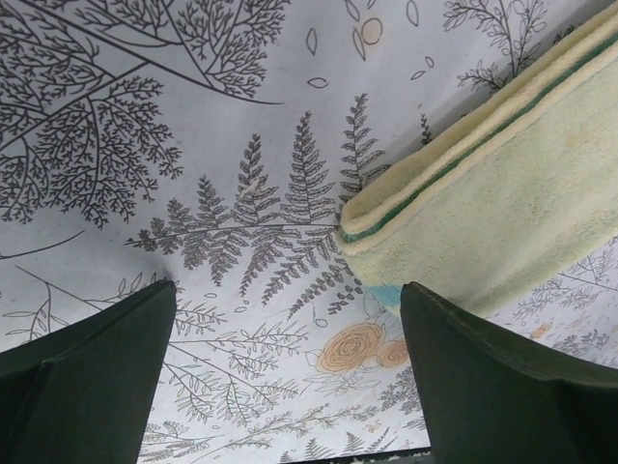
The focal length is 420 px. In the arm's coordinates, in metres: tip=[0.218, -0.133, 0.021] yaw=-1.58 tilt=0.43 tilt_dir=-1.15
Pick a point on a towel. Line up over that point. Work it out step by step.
Towel: pixel (561, 161)
Where the gripper would land: (269, 257)
Offset right in the image ≈ 0.125 m
Offset up in the image ≈ 0.024 m
Image right, in the arm's axes = (cos(yaw), sin(yaw)) = (cos(-1.58), sin(-1.58)) = (-0.009, -1.000)
Image up, in the arm's axes = (-sin(yaw), cos(yaw)) = (1.000, -0.009)
Move = offset right · image right + offset up · image up = 0.125 · (-0.009, -1.000) + 0.024 · (1.000, -0.009) = (0.023, -0.125) m
New position = tip + move = (0.218, -0.133) + (0.023, -0.125) = (0.241, -0.258) m
Distance to move = √(0.023² + (-0.125)²) = 0.127 m
Lined up already (within 0.02 m)? 0.127 ≥ 0.02, so no
